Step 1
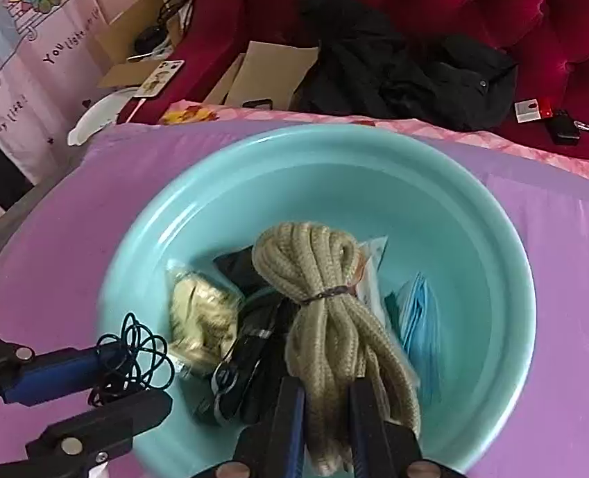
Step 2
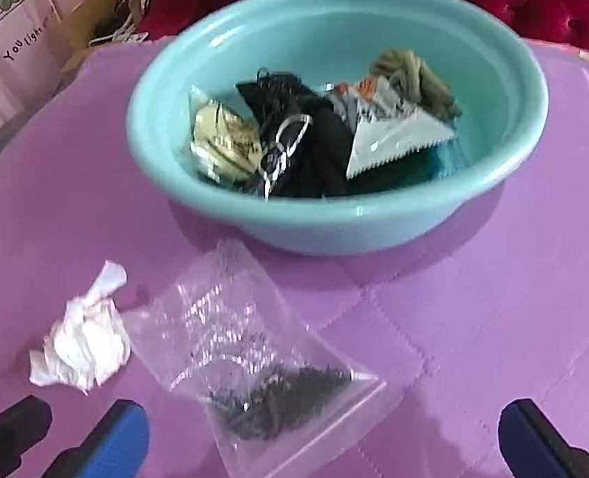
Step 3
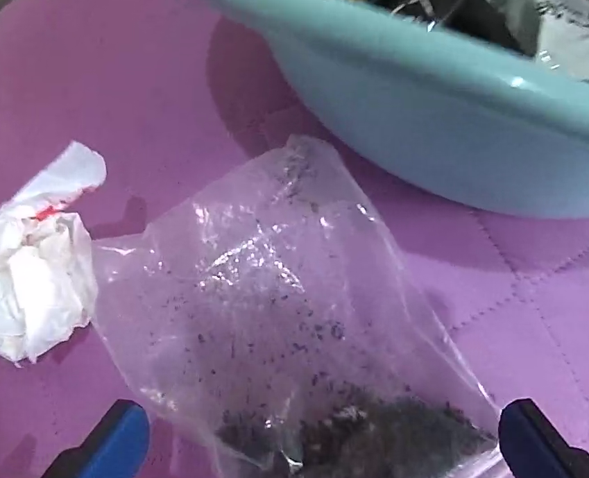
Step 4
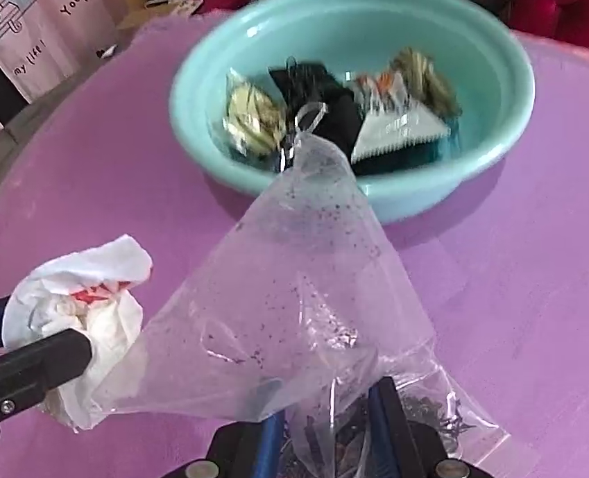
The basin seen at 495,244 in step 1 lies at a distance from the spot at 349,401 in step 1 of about 18 cm.
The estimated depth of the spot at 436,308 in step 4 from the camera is 28 cm.
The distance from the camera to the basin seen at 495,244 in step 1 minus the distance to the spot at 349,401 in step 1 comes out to 13 cm.
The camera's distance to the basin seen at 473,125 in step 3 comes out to 9 cm.
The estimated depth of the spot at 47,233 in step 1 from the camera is 43 cm.
